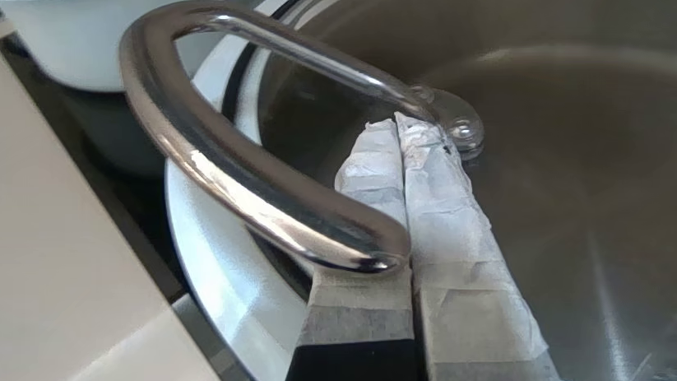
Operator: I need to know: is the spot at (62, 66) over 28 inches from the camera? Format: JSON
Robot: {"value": false}
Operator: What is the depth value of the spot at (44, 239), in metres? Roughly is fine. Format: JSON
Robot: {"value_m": 0.38}
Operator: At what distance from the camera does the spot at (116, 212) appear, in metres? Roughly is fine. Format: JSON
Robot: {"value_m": 0.39}
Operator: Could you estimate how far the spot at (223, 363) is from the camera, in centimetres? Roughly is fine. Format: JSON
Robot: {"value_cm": 29}
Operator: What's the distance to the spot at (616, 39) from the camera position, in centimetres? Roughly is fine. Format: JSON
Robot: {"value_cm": 31}
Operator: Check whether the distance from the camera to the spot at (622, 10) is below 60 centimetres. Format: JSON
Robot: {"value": true}
